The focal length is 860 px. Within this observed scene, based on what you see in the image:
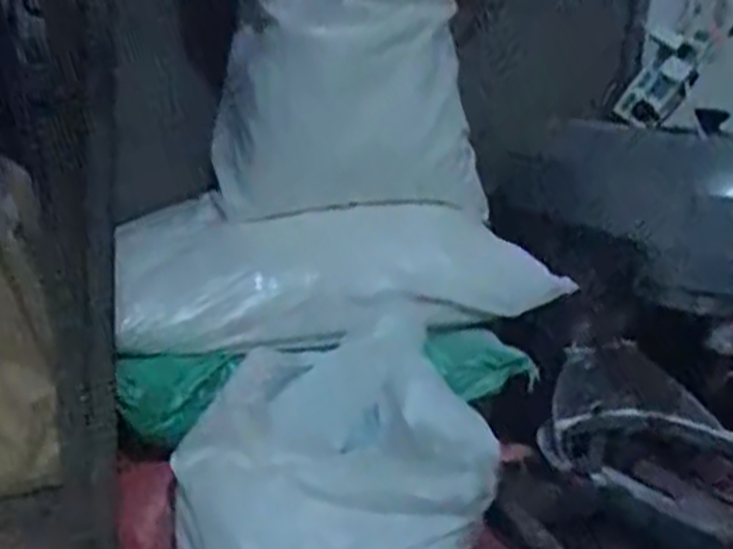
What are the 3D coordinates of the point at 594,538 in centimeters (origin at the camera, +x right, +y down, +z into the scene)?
(36.6, 42.4, 140.1)

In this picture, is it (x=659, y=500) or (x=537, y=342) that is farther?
(x=659, y=500)

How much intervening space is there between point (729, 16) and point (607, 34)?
11.70 inches

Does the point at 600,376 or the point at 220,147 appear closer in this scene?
the point at 220,147

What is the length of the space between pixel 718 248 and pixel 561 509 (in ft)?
1.56

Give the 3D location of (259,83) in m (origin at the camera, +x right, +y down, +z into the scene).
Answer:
(-0.140, -0.252, 1.129)

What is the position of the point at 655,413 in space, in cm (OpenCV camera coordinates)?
(48.0, 23.2, 145.8)

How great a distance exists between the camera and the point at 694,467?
4.934 feet

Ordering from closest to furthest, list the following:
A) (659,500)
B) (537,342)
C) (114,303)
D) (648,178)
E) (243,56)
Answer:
1. (114,303)
2. (243,56)
3. (537,342)
4. (659,500)
5. (648,178)

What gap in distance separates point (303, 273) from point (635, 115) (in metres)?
0.84

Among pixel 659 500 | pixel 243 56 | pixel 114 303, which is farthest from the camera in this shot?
pixel 659 500

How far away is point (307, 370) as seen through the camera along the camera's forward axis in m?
1.07

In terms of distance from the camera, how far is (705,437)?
1.45 metres

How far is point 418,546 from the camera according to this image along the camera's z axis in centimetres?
92.2

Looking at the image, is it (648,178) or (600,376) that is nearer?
(600,376)

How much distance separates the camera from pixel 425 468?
3.052 feet

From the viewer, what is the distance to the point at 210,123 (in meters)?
1.11

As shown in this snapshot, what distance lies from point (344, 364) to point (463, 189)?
13.19 inches

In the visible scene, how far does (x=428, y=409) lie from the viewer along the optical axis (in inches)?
41.15

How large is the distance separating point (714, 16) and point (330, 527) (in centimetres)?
135.3

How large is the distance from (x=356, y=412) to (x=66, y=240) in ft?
1.35

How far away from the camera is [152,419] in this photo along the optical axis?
1043mm

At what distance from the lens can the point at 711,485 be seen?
149.5 centimetres
